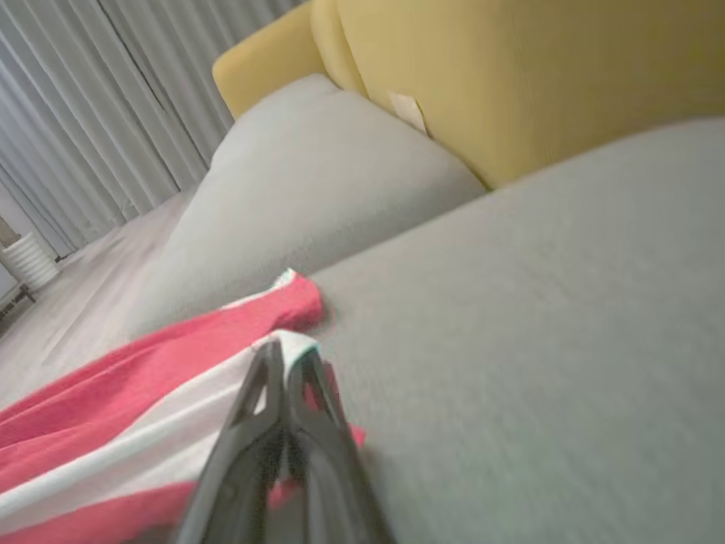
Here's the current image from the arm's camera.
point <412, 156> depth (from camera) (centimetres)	68.6
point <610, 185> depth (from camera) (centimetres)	35.2
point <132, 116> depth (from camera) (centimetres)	345.3
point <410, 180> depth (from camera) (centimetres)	62.3
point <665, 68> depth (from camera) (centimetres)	49.7
